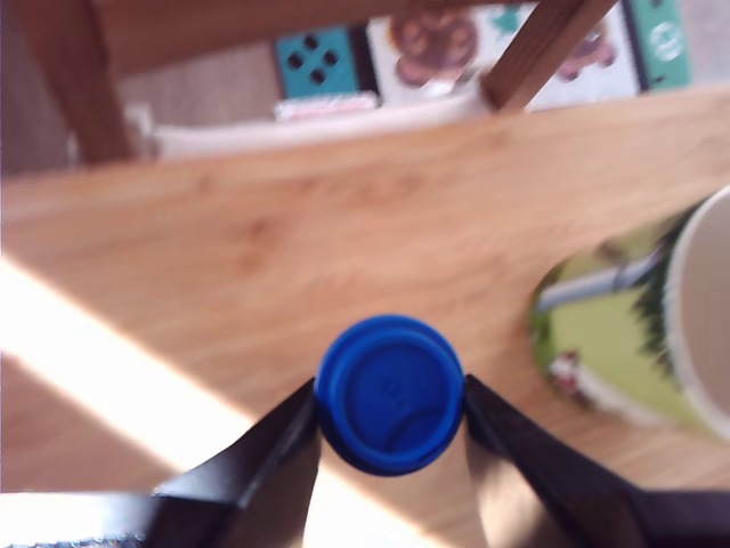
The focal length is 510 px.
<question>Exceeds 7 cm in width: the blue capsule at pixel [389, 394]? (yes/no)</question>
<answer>No.</answer>
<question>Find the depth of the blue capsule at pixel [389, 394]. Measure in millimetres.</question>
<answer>113 mm.</answer>
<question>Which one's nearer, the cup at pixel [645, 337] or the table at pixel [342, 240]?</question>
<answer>The cup.</answer>
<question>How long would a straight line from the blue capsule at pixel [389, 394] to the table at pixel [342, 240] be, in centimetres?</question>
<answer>10.2 cm.</answer>
